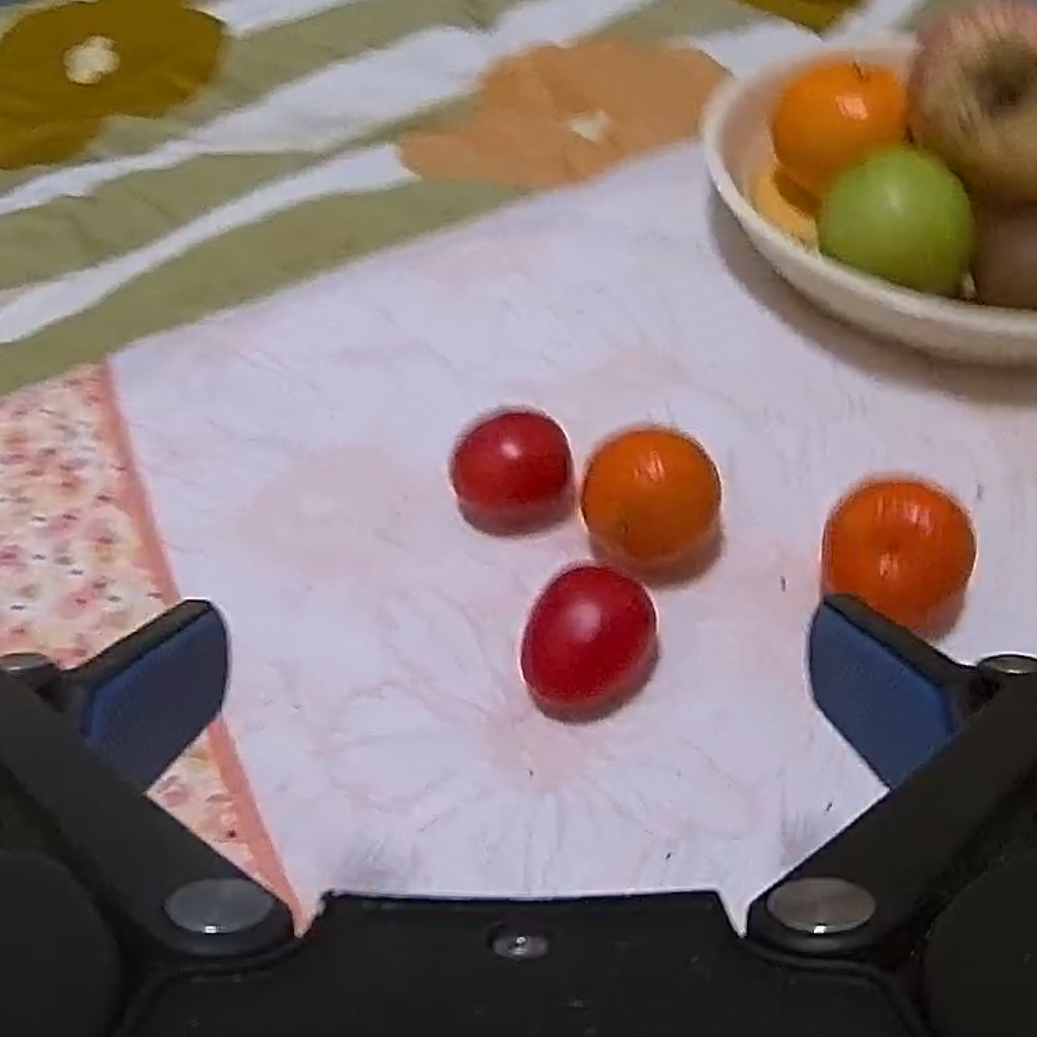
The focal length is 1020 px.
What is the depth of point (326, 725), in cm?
24.0
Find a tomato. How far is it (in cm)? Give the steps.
Location: (595, 631)
Edges: (588, 564), (588, 716)
Size in pixels = 716 - 564 = 152 px
Real size ~ 3.6 cm
Depth = focal length * real size / size in pixels = 1020 * 3.6 / 152 = 24.2 cm
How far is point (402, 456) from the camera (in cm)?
30.4
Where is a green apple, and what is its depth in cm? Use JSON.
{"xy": [899, 212], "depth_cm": 29.3}
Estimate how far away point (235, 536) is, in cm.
28.5
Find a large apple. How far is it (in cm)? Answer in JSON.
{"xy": [1006, 88], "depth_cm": 29.0}
